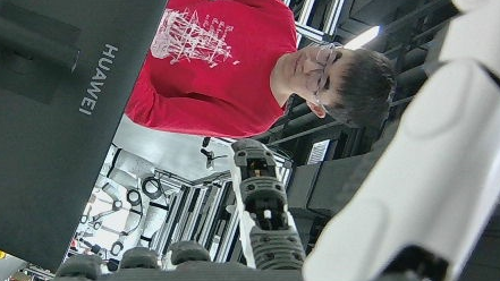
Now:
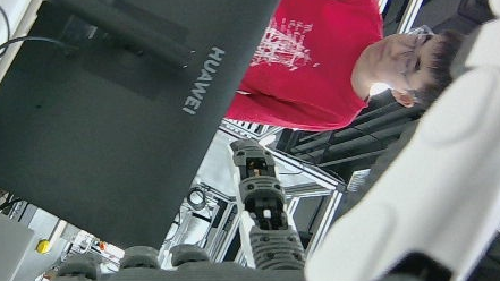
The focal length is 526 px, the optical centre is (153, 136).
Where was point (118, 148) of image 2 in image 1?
[16, 157]
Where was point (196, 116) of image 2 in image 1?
[93, 116]
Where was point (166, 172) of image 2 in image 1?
[66, 177]
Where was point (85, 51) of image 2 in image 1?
out of view
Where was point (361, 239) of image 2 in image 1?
on the gripper
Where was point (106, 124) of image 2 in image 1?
[1, 133]
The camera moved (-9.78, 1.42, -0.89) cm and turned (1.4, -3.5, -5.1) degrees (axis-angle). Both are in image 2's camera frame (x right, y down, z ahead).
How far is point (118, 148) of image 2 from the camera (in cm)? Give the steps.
Same point in image 1: (16, 157)
Lens distortion: small
Corrected for the turn = (16, 157) rotated by (-1.4, 3.5, 5.1) degrees = (48, 159)
Shift in x = 48 - 118 = -70 px
Pixels from centre = 48 - 153 = -105 px
Depth = (focal length * move right - pixels from centre * move ahead) / shift = (526 * (-9.78) - (-105) * (-0.89)) / (-70) = (-5144.28 - 93.45) / (-70) = -5237.73 / (-70) = 74.8 cm
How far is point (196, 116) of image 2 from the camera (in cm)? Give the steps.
Same point in image 1: (93, 116)
Lens distortion: small
Corrected for the turn = (93, 116) rotated by (-1.4, 3.5, 5.1) degrees = (127, 125)
Shift in x = 127 - 196 = -69 px
Pixels from centre = 127 - 153 = -26 px
Depth = (focal length * move right - pixels from centre * move ahead) / shift = (526 * (-9.78) - (-26) * (-0.89)) / (-69) = (-5144.28 - 23.14) / (-69) = -5167.42 / (-69) = 74.9 cm
